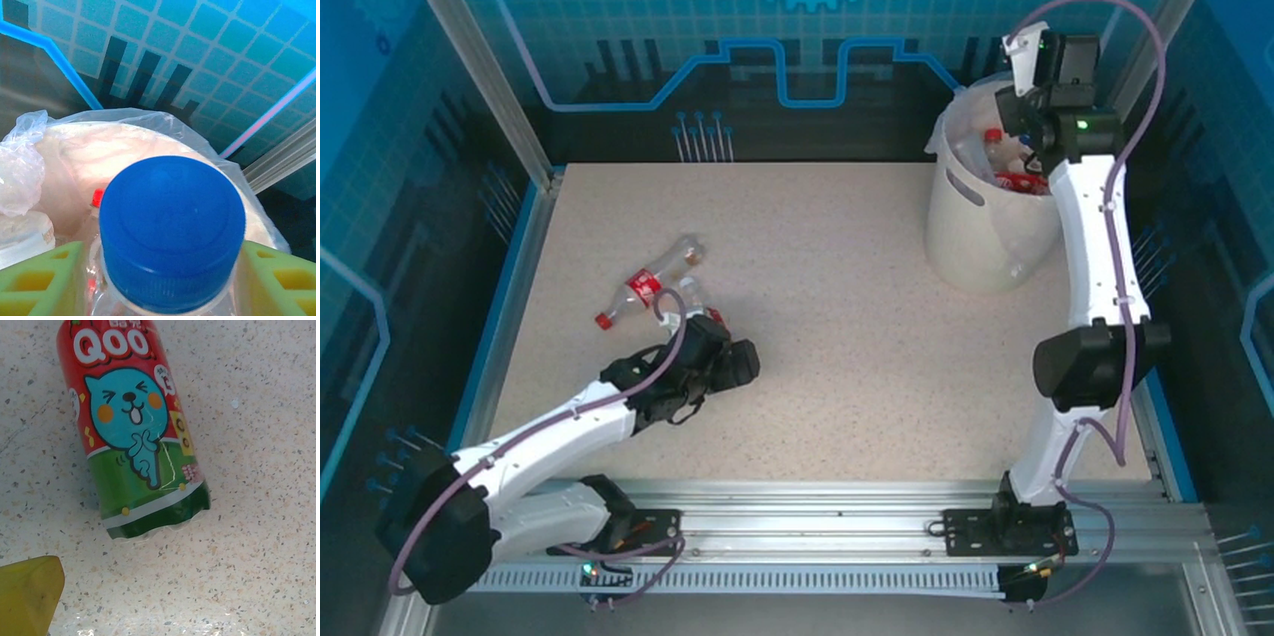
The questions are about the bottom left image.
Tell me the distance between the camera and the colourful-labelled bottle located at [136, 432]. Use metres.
The camera is 0.123 metres from the colourful-labelled bottle located at [136, 432].

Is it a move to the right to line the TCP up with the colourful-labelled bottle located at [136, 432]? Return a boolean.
false

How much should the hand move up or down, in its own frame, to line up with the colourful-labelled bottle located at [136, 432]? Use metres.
Jog 0.036 metres up.

